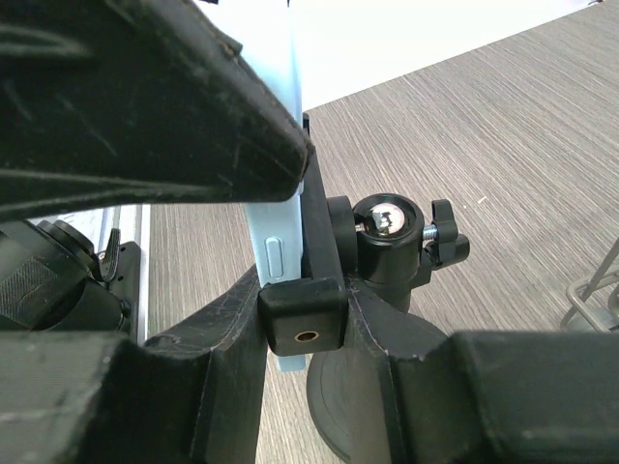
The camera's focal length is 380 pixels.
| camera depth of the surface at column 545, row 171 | 35.3 cm. |
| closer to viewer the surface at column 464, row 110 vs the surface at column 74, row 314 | The surface at column 74, row 314. |
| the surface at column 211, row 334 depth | 7.9 cm. |
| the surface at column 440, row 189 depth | 37.0 cm. |
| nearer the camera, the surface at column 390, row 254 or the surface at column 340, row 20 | The surface at column 390, row 254. |
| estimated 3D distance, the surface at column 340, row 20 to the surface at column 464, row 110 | 21.3 cm. |
